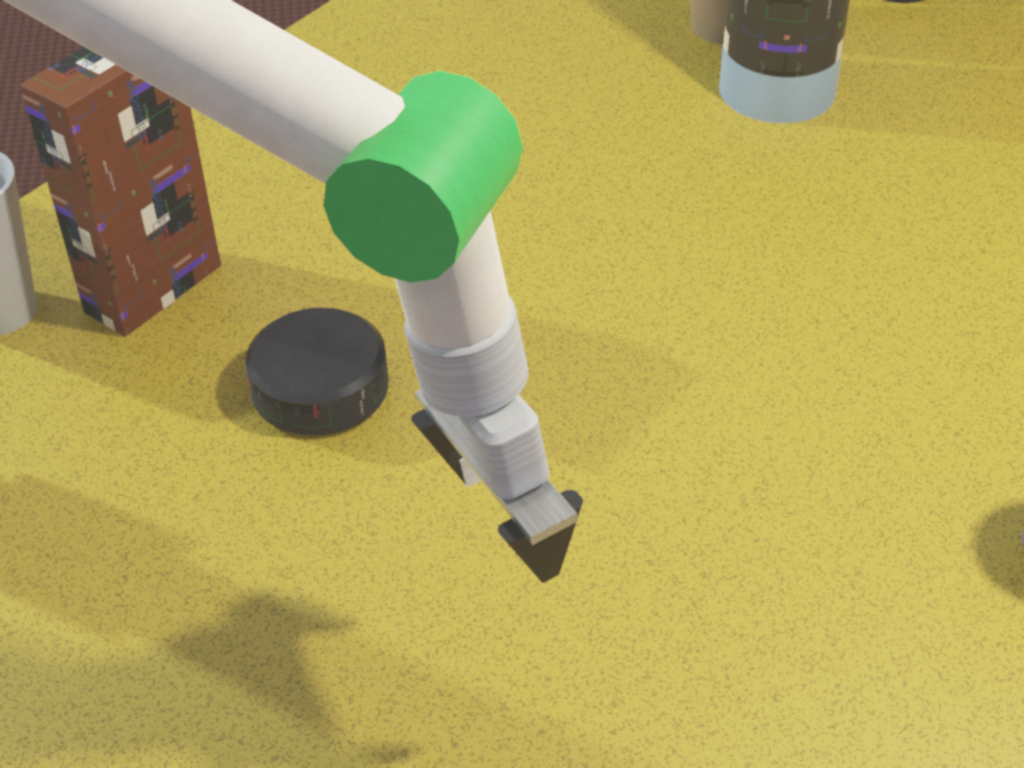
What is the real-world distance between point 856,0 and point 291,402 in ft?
2.10

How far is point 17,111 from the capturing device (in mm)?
2406

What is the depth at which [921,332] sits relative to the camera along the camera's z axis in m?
1.00

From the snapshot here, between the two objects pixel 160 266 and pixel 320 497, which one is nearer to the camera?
pixel 320 497

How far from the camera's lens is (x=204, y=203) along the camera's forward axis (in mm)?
1020

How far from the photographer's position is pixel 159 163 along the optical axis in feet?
3.18

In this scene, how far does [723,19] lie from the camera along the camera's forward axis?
48.28 inches

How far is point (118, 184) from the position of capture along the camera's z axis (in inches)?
37.34

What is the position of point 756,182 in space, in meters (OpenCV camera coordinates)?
(0.174, -0.143, 1.117)

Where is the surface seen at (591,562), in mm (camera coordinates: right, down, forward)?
(44, 99, 873)

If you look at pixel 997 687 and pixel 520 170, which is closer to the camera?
pixel 997 687

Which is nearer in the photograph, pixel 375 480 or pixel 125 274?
pixel 375 480

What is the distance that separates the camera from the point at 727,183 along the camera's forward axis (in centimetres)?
111.7

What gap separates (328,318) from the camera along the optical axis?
0.97 m

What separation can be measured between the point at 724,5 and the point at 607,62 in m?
0.10

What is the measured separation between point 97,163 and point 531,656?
1.269ft

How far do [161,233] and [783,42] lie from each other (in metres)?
0.46
